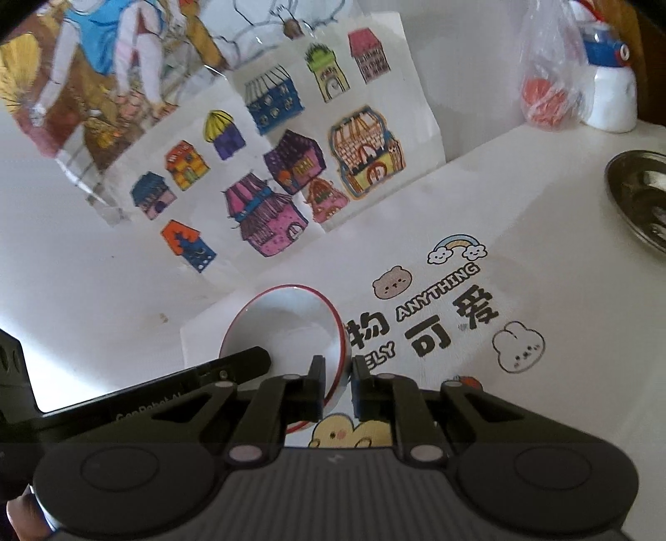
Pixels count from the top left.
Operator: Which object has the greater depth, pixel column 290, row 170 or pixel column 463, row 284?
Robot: Pixel column 290, row 170
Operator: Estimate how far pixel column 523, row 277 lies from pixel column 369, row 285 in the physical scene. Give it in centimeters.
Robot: 14.8 cm
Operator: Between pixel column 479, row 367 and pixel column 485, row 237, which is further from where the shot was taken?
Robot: Pixel column 485, row 237
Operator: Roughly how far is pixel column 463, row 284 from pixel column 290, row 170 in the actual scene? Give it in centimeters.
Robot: 21.8 cm
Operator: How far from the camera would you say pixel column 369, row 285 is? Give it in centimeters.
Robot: 30.6 cm
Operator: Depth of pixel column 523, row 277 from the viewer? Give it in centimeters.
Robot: 23.0 cm
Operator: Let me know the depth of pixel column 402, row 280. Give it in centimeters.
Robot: 29.1 cm
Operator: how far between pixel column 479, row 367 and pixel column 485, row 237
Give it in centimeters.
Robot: 13.2 cm
